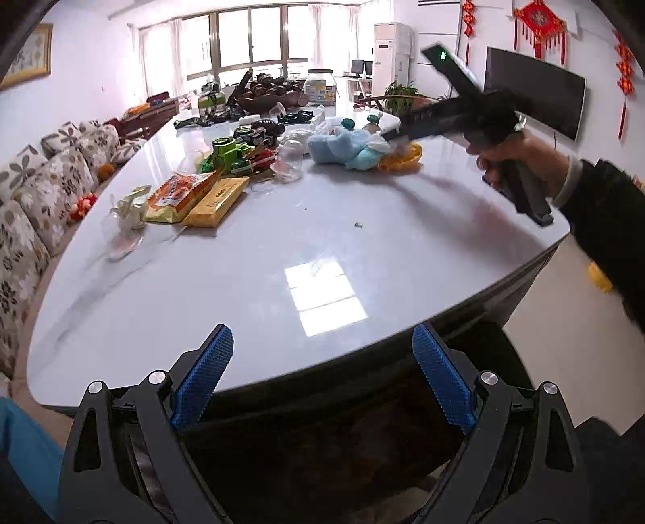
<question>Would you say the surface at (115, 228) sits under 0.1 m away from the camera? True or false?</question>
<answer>false</answer>
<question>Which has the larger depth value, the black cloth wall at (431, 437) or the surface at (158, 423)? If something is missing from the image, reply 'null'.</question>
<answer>null</answer>
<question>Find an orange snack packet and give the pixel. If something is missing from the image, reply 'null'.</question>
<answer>(181, 193)</answer>
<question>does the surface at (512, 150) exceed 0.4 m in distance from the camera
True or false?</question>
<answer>false</answer>
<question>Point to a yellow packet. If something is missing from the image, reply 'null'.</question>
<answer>(217, 201)</answer>
